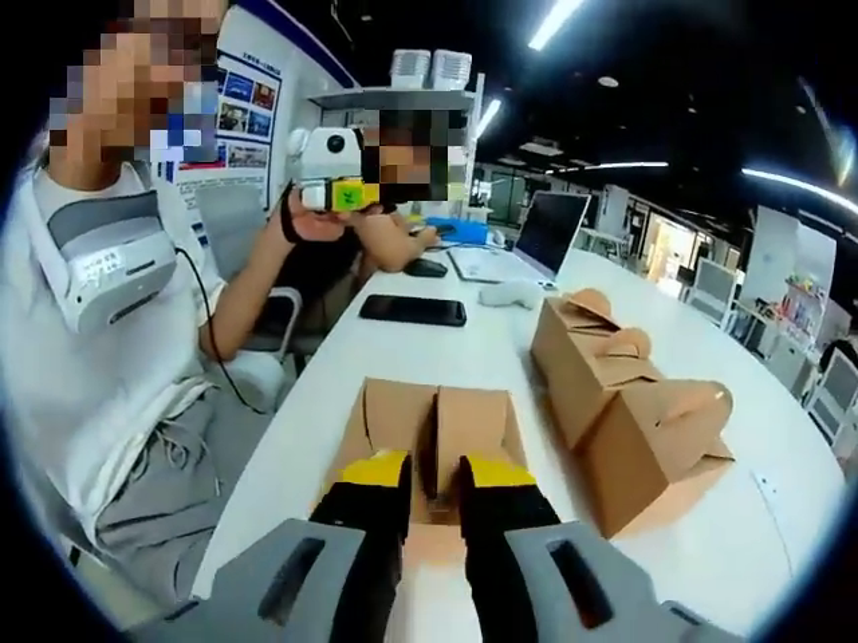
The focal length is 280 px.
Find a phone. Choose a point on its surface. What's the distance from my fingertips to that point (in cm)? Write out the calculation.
Where the fingertips would meet: pixel (458, 438), depth ≈ 12.8 cm
Phone: pixel (412, 310), depth ≈ 46.3 cm
Forward = object depth − fingertip depth = 46.3 − 12.8 = 33.5 cm
Right of the fingertips ≈ -4.8 cm
Down from the fingertips ≈ -7.7 cm
Straight-line distance = √(forward² + right² + down²) = √(33.5² + (-4.8)² + (-7.7)²) = 34.7 cm
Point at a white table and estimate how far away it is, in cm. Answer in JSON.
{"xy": [402, 346], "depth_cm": 37.4}
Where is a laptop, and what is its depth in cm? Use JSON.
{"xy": [543, 231], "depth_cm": 77.7}
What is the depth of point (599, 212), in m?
4.706
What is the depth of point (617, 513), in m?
0.139
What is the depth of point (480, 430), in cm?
11.7
